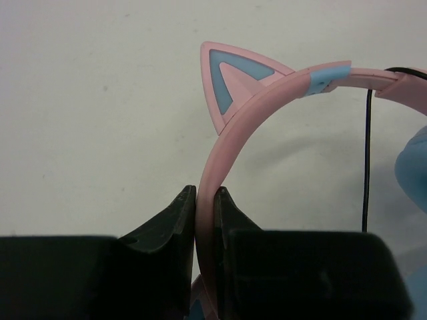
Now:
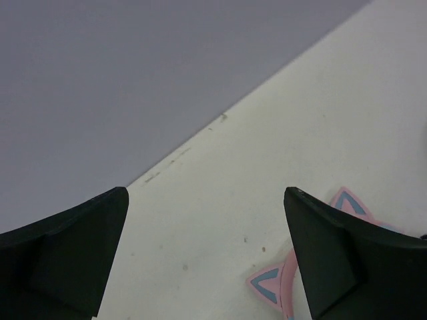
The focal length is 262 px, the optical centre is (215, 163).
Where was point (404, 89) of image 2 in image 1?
out of view
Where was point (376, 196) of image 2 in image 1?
out of view
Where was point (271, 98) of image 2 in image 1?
out of view
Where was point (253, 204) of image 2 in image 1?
out of view
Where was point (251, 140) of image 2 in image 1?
out of view
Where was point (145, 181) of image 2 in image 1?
out of view
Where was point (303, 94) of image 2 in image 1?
out of view
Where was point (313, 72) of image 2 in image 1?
out of view
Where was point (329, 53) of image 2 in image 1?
out of view
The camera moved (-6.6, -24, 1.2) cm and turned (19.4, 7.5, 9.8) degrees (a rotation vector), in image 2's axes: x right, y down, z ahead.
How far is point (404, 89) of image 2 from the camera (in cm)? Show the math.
Match in image 1: out of view, so can't triangulate
Depth by eye ≈ 38.6 cm
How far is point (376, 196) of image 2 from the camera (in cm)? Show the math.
Match in image 1: out of view, so can't triangulate
Depth by eye ≈ 33.5 cm
